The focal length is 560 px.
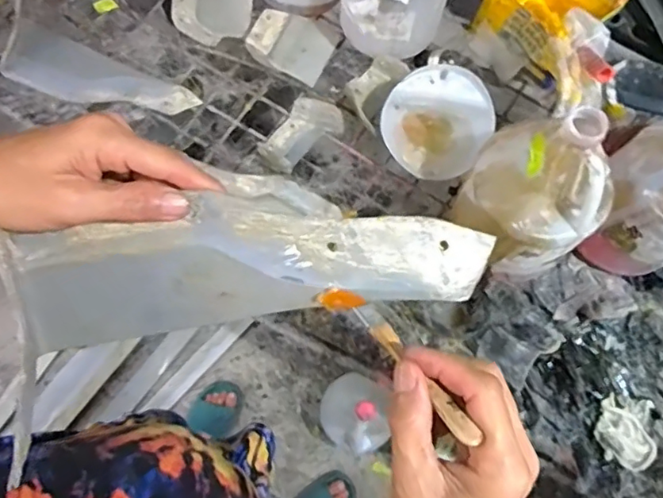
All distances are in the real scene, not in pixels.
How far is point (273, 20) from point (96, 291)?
2.118 feet

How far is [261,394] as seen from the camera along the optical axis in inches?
59.47

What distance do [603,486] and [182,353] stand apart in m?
1.088

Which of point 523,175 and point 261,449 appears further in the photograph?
point 261,449

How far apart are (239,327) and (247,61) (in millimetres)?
832

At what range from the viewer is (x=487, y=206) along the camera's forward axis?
2.122 feet

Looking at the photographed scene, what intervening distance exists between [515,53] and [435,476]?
0.750 meters

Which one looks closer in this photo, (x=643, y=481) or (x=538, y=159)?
(x=538, y=159)

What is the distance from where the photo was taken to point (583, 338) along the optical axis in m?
0.753

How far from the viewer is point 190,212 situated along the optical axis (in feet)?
1.034

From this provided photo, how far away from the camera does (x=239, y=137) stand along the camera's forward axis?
87.9 centimetres

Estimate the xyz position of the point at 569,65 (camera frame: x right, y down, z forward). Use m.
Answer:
(0.296, -0.228, 0.701)

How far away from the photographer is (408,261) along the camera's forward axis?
0.334 metres

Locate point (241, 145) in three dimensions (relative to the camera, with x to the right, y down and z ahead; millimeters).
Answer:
(-139, -160, 870)

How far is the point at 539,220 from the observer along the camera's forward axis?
0.624 metres

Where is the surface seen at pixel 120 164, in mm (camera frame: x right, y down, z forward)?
(-108, -44, 289)

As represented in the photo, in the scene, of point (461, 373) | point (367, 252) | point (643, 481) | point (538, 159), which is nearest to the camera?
point (461, 373)

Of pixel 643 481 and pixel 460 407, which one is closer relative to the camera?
pixel 460 407

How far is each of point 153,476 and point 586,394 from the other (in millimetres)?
534

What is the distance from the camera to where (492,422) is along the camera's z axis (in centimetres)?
26.8

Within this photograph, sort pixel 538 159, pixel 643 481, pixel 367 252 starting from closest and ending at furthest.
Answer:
pixel 367 252, pixel 538 159, pixel 643 481

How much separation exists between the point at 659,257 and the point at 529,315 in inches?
6.79

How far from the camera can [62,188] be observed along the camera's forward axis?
28.1 centimetres
